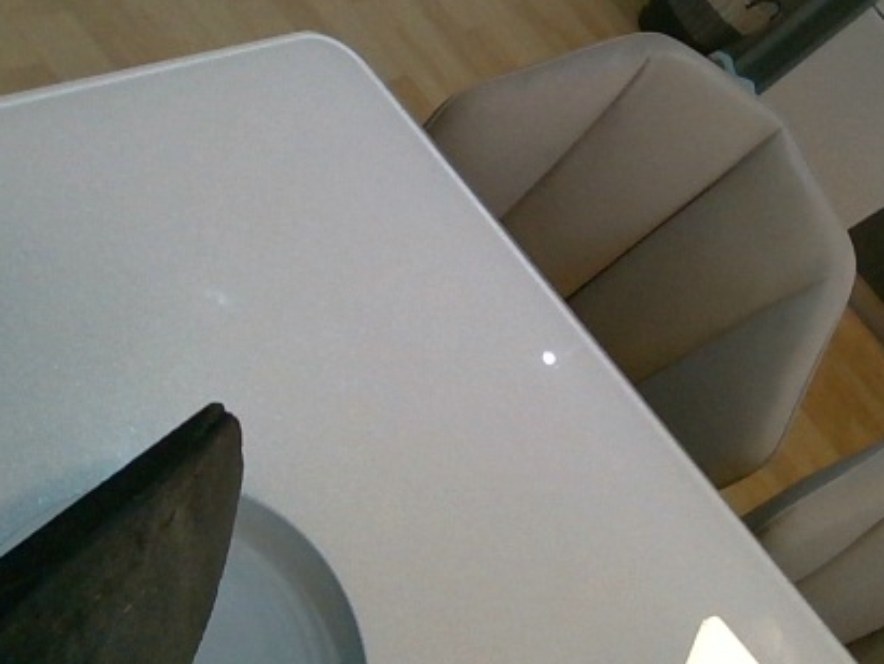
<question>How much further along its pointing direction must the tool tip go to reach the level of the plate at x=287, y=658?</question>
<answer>about 19.5 centimetres</answer>
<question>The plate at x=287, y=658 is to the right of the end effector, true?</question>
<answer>nope</answer>
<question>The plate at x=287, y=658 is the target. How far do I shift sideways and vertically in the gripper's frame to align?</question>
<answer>left: 12.1 centimetres / down: 32.2 centimetres</answer>
